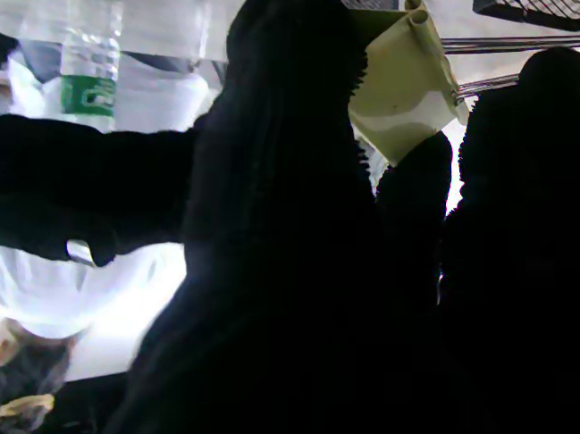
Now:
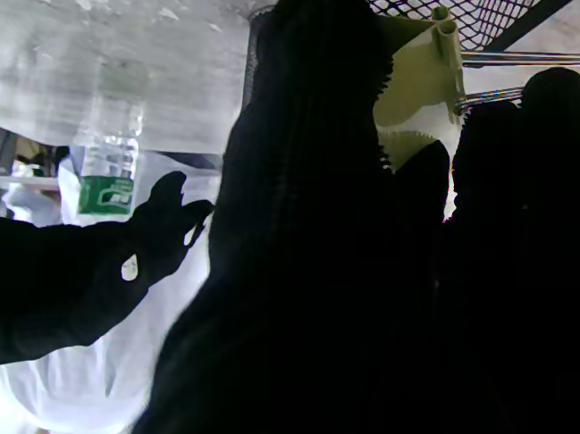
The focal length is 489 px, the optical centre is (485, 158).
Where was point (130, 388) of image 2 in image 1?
[102, 283]
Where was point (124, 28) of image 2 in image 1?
out of view
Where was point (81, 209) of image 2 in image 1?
[64, 109]
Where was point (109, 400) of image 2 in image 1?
[80, 294]
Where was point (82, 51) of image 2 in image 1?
out of view
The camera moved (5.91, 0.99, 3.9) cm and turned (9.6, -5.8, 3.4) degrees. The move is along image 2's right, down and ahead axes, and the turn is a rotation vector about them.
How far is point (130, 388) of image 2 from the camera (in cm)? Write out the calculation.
In image 1: (102, 283)
Lens distortion: small
Without the rotation = (102, 283) rotated by (-9.6, 5.8, -3.4) degrees = (166, 384)
Parallax in x = 166 - 130 = 36 px
Pixels from centre = 166 - 485 = -319 px
Depth = (focal length * move right - pixels from centre * move ahead) / parallax = (489 * 5.91 - (-319) * 3.9) / 36 = (2889.99 - (-1244.1)) / 36 = 4134.09 / 36 = 114.8 cm
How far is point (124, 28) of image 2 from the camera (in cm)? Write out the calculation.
In image 1: out of view, so can't triangulate
Estimated depth ≈ 35.9 cm
